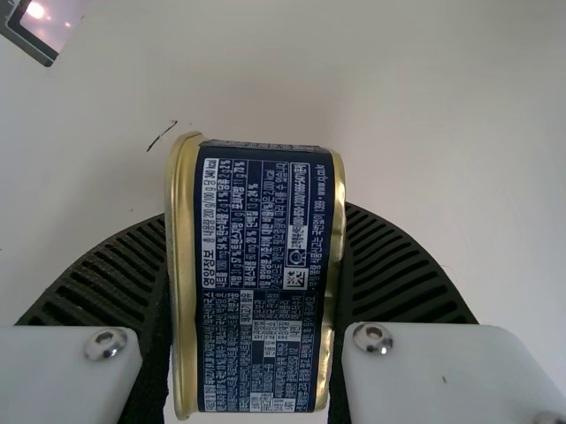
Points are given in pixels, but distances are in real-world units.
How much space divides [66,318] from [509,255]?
0.212 m

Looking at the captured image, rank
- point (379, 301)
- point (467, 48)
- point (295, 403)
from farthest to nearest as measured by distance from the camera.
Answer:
point (467, 48) > point (295, 403) > point (379, 301)

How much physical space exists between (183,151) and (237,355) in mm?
62

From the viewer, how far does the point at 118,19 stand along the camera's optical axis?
0.186 metres

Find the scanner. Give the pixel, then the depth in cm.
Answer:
(43, 26), 18.5 cm

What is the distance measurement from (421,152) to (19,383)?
18.6 centimetres

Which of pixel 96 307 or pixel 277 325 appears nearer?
pixel 96 307

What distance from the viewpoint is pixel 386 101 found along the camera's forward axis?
18.6 centimetres

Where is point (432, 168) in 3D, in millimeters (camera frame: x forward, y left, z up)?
(188, -82, 21)

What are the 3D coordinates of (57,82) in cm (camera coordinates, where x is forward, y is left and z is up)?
(19.0, 12.6, 6.9)

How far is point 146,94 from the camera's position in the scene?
18.9cm

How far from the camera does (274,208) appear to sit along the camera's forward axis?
0.315ft

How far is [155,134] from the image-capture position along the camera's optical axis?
191 mm

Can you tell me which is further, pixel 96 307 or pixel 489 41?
pixel 489 41

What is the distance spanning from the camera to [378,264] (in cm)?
9.8

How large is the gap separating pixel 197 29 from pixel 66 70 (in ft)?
0.251

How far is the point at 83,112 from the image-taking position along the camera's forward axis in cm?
19.1

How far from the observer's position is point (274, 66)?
18.6cm
